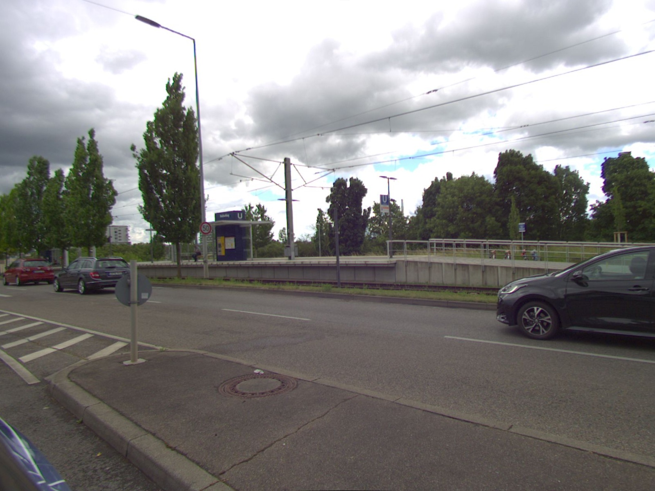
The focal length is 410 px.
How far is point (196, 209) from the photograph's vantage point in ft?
70.0

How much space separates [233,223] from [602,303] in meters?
24.6

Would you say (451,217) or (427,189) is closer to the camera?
(451,217)

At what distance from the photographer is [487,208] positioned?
38.4 m

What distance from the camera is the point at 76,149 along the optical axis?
28.5 metres

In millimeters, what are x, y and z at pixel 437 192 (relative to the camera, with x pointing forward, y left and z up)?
(45396, -12378, 5776)

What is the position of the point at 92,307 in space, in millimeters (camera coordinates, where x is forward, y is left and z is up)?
(12139, 6764, -1748)

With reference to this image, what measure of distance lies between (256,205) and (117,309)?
38390 millimetres

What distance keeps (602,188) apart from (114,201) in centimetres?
4121

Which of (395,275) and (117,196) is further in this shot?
(117,196)

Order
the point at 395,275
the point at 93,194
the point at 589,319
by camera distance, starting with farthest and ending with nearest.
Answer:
the point at 93,194 → the point at 395,275 → the point at 589,319

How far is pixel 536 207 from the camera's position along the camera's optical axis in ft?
119

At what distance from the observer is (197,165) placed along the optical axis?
22597 millimetres

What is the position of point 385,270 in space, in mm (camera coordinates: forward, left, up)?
(19438, -2817, -1152)

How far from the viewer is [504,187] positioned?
3839 centimetres

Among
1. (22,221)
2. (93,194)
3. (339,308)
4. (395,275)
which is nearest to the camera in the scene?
(339,308)

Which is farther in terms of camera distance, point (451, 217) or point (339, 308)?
point (451, 217)

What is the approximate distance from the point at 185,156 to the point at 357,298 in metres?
13.5

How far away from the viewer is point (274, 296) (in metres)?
13.6

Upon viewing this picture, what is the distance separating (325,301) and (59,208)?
27943mm

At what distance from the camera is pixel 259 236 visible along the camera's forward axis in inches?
1940

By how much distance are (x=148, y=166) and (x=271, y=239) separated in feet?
94.8

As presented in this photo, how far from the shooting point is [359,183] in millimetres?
53108
